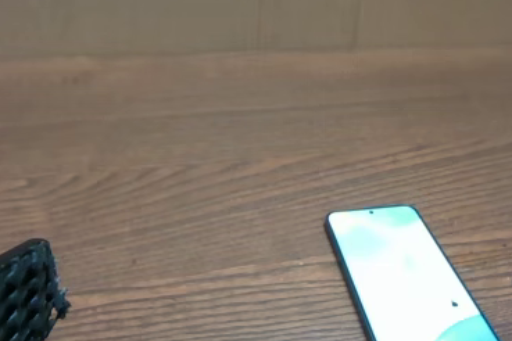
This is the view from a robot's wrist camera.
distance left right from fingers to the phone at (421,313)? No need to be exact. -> Right 9 centimetres.
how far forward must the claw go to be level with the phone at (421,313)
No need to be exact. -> 12 centimetres.
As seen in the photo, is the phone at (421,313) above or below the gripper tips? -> Below.
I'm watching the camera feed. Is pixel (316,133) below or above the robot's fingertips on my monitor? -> Above.
